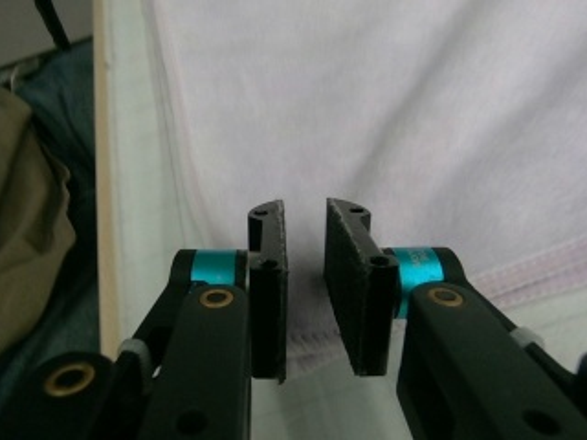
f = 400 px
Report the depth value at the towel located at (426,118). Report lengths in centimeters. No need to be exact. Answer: 15
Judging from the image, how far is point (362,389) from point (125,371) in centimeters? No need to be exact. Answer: 7
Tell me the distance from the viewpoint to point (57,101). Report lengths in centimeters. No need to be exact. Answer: 32
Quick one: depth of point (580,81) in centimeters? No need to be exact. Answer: 14
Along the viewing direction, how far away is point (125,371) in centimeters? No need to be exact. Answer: 5
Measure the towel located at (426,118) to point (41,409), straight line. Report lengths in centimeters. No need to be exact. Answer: 14
